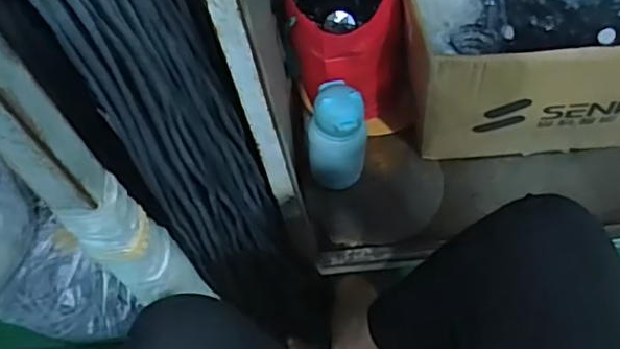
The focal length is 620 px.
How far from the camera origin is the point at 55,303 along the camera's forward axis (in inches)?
36.33

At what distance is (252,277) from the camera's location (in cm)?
71.7

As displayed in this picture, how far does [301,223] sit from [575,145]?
45.7 cm

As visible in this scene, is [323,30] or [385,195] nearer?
[323,30]

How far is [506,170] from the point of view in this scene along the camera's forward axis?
0.948 metres

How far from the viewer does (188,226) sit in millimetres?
534

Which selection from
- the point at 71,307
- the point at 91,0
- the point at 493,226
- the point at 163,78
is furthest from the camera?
the point at 71,307

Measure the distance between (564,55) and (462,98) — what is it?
0.131 meters

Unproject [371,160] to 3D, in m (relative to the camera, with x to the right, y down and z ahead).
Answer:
(0.095, -0.022, 0.963)

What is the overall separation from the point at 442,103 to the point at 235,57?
37.9 centimetres

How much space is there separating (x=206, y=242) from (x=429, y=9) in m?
0.421

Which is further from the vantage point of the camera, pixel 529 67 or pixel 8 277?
pixel 8 277

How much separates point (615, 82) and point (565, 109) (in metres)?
0.073

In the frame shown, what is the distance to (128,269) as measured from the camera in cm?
49.5

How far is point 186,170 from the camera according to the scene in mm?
488

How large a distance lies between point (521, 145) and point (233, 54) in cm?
60.2

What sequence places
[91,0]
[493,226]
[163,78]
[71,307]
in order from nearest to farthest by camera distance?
1. [91,0]
2. [163,78]
3. [493,226]
4. [71,307]

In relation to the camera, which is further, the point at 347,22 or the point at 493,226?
the point at 347,22

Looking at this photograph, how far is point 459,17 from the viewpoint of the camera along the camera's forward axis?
78.2 centimetres

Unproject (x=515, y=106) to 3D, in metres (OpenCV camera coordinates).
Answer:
(0.269, -0.090, 0.796)

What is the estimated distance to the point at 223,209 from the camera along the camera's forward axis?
58.5 cm

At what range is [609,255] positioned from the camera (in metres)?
0.508

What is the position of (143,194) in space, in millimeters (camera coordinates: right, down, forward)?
(-124, 15, 472)
